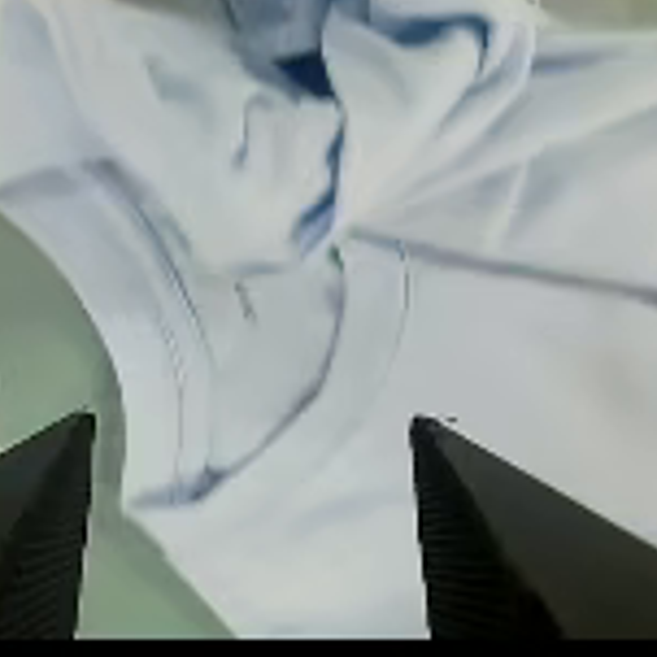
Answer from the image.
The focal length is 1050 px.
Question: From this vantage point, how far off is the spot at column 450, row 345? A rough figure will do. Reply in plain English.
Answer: Somewhere near 394 millimetres.

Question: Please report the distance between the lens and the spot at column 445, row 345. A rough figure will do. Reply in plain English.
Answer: Looks like 393 millimetres.

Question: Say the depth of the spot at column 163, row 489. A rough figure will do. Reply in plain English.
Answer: Close to 367 millimetres.

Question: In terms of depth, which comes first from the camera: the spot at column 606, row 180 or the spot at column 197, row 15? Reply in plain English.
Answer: The spot at column 197, row 15 sits closer.

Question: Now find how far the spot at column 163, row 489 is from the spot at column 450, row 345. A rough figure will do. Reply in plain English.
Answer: Approximately 118 millimetres.

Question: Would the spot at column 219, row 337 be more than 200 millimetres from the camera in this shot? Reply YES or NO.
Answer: YES

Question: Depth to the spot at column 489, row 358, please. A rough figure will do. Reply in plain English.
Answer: Maybe 402 millimetres.

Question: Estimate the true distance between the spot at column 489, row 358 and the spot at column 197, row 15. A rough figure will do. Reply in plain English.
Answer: Somewhere around 171 millimetres.

